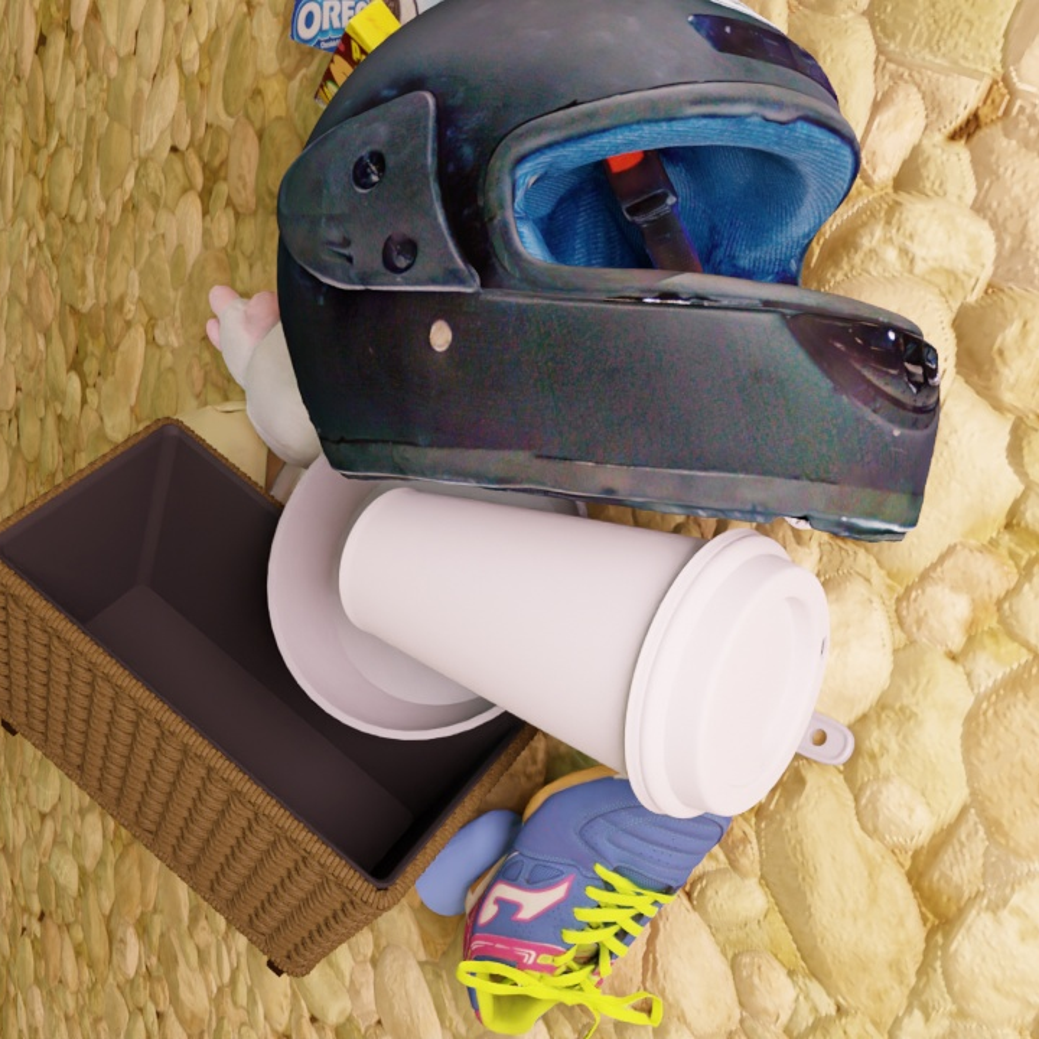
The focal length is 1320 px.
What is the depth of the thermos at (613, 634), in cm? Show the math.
Edges: (341, 606), (826, 665)
True size across the line of sight ≈ 23.5 cm
Size in the image = √((826 - 341)² + (665 - 606)²) = 489 px
Depth = focal length · true size / size in the image = 1320 · 23.5 / 489 = 63.4 cm
